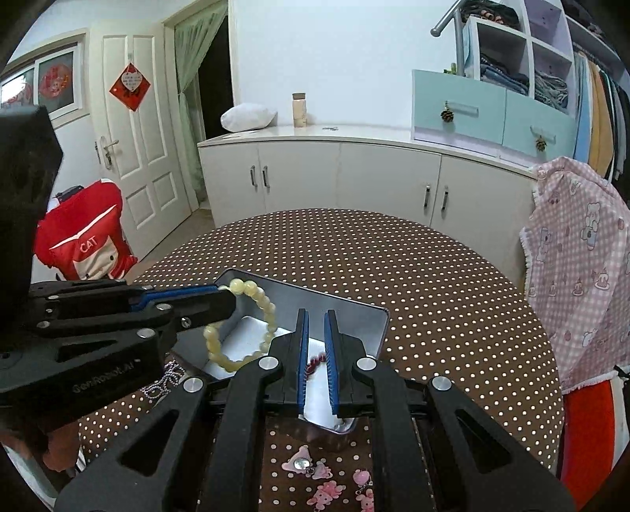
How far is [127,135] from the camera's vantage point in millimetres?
1205

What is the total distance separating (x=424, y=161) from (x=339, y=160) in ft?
1.04

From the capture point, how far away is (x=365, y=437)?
0.14m

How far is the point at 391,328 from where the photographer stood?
0.23 m

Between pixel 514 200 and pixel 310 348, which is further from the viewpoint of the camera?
pixel 514 200

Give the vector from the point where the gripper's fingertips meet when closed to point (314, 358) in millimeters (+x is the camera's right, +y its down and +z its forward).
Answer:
(-1, 52, 71)

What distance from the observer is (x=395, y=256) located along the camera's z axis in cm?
31.9

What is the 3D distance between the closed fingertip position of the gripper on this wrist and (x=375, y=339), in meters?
0.07

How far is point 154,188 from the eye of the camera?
1.61 m

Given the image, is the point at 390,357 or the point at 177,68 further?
the point at 177,68

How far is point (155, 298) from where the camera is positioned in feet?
0.36

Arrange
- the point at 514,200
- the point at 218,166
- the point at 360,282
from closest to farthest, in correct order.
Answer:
the point at 360,282 < the point at 514,200 < the point at 218,166

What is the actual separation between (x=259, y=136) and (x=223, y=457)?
1.10 meters

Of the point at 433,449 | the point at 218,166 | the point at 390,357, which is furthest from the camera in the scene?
the point at 218,166

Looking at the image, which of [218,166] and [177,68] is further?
[177,68]

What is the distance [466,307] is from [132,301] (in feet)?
1.00

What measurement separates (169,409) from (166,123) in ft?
7.47

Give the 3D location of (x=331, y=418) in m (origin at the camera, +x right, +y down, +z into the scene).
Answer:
(0.013, 0.120, 0.153)

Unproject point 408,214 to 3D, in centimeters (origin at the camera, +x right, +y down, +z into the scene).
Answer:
(36.2, -16.5, 87.5)

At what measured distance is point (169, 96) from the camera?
4.876 feet

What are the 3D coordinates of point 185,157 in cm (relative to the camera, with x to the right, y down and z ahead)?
(-118.7, -91.7, 188.9)

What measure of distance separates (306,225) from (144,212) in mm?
1767

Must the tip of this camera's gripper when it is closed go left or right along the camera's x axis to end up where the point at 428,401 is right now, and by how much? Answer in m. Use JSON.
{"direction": "right", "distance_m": 0.035}

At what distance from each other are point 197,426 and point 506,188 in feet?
3.22

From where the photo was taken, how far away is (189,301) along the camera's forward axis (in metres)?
0.11

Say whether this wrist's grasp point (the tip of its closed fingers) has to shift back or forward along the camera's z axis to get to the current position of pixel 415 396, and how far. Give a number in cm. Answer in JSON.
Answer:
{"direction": "back", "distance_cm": 6.4}

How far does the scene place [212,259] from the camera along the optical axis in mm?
333
